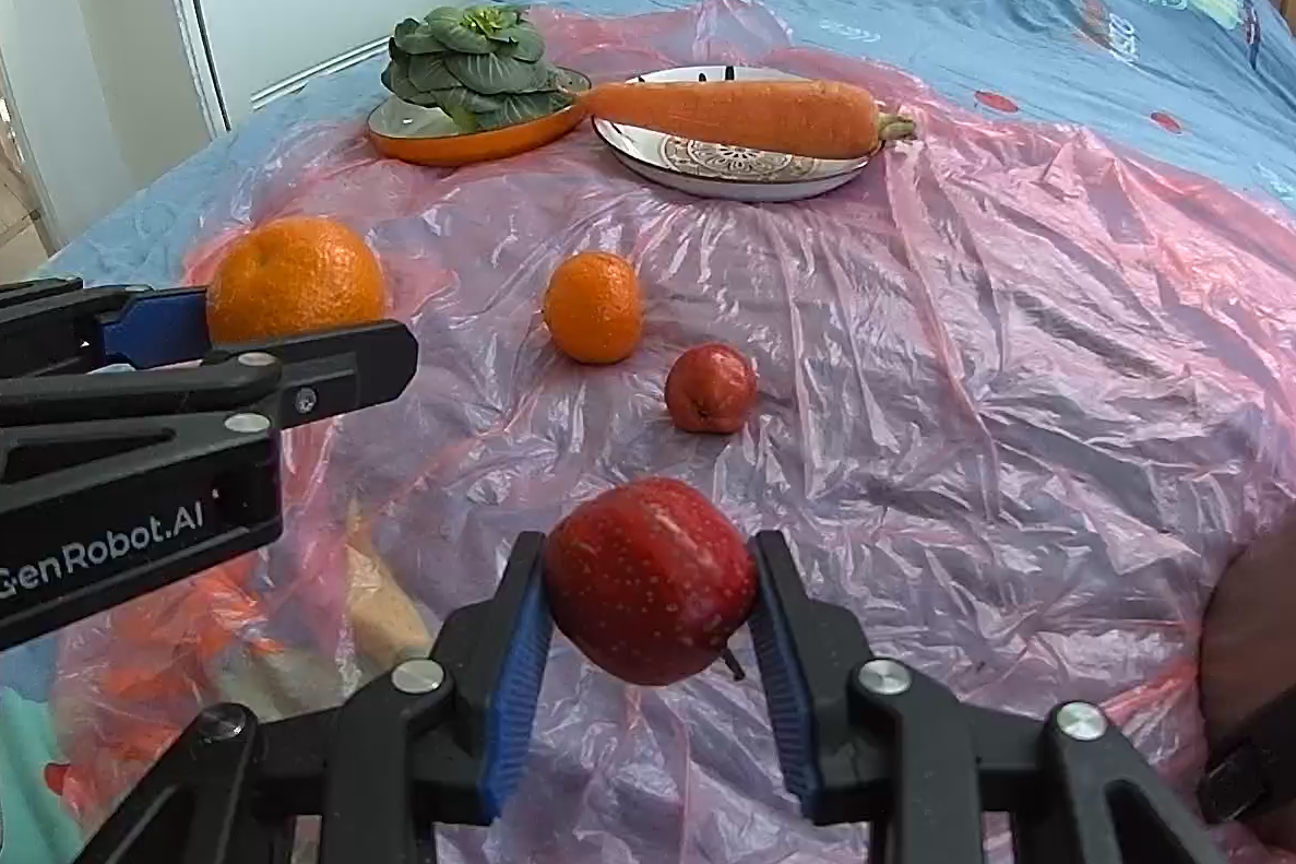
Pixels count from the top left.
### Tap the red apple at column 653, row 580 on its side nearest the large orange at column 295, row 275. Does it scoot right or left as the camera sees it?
Right

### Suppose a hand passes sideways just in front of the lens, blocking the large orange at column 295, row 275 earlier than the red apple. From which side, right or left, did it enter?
Left

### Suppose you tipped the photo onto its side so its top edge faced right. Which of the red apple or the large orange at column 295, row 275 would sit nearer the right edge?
The large orange

